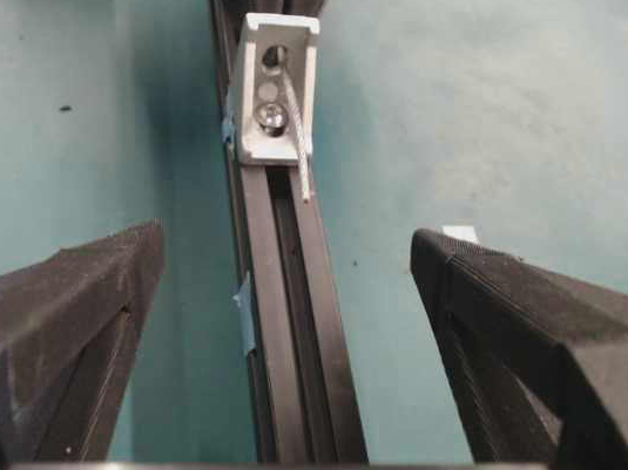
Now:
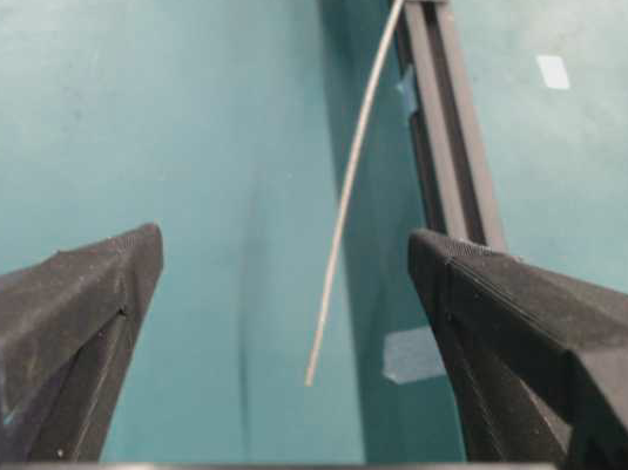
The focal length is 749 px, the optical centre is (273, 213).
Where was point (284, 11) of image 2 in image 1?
[79, 167]
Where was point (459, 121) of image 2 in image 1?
[323, 375]
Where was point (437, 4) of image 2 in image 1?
[290, 169]
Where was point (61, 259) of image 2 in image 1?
on the gripper
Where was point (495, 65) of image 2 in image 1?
[386, 241]
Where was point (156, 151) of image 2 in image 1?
out of view
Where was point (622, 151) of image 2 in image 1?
hidden
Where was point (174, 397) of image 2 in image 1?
out of view
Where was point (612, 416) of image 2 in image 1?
on the gripper
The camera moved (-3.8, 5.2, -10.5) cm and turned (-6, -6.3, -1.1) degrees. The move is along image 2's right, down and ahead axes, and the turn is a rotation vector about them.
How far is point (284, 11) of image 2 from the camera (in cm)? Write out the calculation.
Match in image 1: (79, 167)
Lens distortion: small
Corrected for the turn = (79, 167) rotated by (6, 6.3, 1.1) degrees = (165, 86)
Parallax in x = 165 - 284 = -119 px
Pixels from centre = 165 - 273 = -108 px
Depth = (focal length * move right - pixels from centre * move ahead) / parallax = (749 * (-3.8) - (-108) * (-10.5)) / (-119) = (-2846.2 - 1134) / (-119) = -3980.2 / (-119) = 33.4 cm
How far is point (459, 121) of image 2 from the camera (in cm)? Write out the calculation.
Match in image 1: (323, 375)
Lens distortion: small
Corrected for the turn = (323, 375) rotated by (6, 6.3, 1.1) degrees = (403, 298)
Parallax in y = 298 - 121 = 177 px
Pixels from centre = 298 - 213 = 85 px
Depth = (focal length * move down - pixels from centre * move ahead) / parallax = (749 * 5.2 - 85 * (-10.5)) / 177 = (3894.8 - (-892.5)) / 177 = 4787.3 / 177 = 27.0 cm
